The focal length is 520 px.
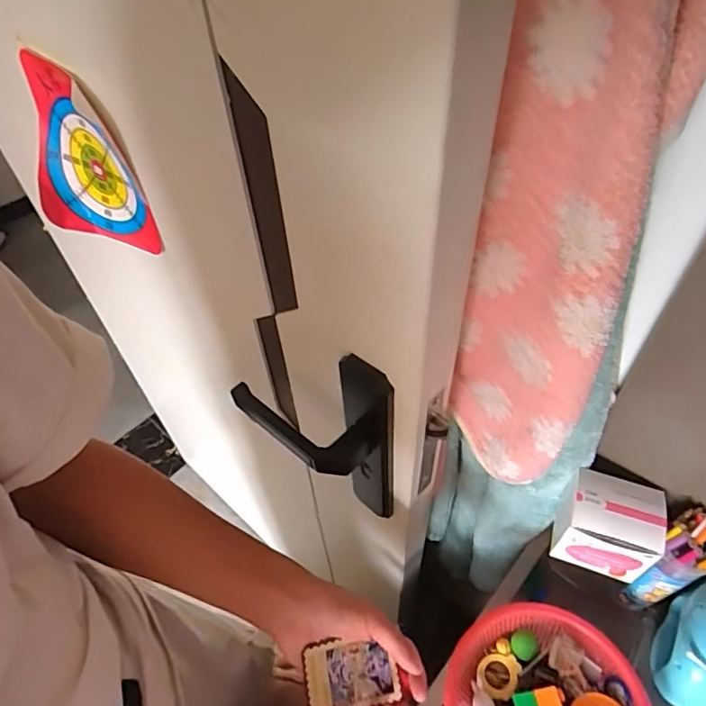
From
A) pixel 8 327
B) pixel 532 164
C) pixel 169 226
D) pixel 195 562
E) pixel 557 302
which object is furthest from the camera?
pixel 169 226

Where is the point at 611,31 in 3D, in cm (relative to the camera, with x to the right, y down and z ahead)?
(12.1, -15.0, 24.1)

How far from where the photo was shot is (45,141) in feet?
1.689

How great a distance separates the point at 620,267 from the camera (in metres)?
0.308

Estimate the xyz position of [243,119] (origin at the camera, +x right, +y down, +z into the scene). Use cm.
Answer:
(-6.6, -14.1, 31.2)

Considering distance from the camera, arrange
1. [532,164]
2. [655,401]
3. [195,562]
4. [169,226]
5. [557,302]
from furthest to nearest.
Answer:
1. [169,226]
2. [655,401]
3. [195,562]
4. [557,302]
5. [532,164]

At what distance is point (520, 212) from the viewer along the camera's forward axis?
1.081 ft

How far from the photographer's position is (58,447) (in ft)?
0.968

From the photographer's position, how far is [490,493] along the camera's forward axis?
547 millimetres

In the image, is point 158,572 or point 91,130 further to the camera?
point 91,130

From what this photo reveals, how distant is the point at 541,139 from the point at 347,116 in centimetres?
12.1

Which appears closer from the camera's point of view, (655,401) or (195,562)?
(195,562)

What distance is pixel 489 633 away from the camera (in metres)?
0.505

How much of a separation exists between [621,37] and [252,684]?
0.697 m

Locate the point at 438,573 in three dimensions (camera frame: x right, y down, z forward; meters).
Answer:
(0.193, 0.493, 1.157)

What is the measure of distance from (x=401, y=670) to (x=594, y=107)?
16.95 inches

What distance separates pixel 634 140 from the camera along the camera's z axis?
0.852 ft

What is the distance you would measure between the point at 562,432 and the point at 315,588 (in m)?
0.231

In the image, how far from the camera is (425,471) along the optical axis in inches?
19.03

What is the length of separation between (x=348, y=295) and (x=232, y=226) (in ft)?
0.397

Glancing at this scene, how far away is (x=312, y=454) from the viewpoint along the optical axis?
429 mm

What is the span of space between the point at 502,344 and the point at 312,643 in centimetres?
28.4
